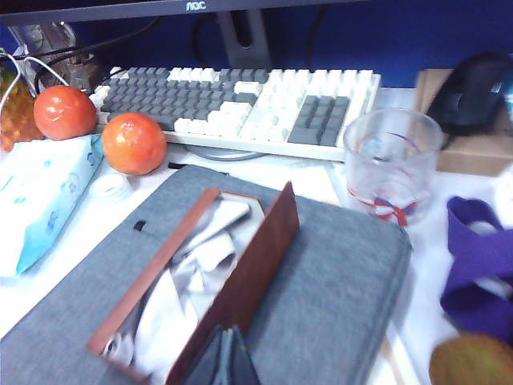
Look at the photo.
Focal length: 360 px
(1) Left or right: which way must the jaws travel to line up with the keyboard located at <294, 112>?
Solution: right
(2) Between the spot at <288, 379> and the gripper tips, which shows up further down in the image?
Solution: the spot at <288, 379>
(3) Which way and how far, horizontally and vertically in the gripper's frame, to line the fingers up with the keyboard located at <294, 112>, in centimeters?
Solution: right by 4.2, down by 7.0
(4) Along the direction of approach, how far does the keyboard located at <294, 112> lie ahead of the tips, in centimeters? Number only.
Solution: 37.2
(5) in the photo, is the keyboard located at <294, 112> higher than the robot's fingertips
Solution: yes
